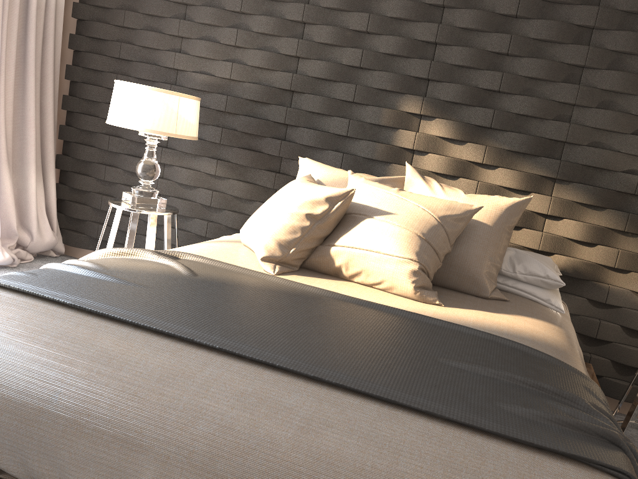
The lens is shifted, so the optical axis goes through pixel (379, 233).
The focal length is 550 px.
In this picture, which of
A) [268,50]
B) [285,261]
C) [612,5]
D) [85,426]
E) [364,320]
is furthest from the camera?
[268,50]

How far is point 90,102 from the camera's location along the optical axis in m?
3.64

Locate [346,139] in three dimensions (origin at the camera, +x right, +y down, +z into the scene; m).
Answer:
(-0.20, -0.56, 3.25)

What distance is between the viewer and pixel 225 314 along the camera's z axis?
5.04 ft

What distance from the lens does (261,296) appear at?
5.69 feet

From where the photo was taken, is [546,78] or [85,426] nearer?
[85,426]

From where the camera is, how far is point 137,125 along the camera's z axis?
2.75 metres

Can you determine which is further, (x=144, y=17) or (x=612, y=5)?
(x=144, y=17)

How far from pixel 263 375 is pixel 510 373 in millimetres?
662

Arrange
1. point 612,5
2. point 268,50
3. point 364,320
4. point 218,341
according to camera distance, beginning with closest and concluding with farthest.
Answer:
1. point 218,341
2. point 364,320
3. point 612,5
4. point 268,50

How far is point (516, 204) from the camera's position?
2.53 meters

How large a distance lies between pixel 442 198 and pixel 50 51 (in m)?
2.80

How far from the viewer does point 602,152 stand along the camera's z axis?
287 cm

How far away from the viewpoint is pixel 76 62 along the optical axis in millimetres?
3638

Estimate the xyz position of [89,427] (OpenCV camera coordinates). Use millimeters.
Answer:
(-616, 411, 1164)

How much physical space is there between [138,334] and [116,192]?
2593mm

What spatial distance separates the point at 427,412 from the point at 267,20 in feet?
8.91

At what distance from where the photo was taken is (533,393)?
4.71 ft

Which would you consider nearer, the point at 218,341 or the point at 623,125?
the point at 218,341

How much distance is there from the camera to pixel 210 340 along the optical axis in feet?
4.49

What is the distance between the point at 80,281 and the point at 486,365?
120 cm

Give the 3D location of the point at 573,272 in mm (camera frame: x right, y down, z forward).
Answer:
(1049, 206, 2961)

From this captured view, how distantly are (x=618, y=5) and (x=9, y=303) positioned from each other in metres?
2.92
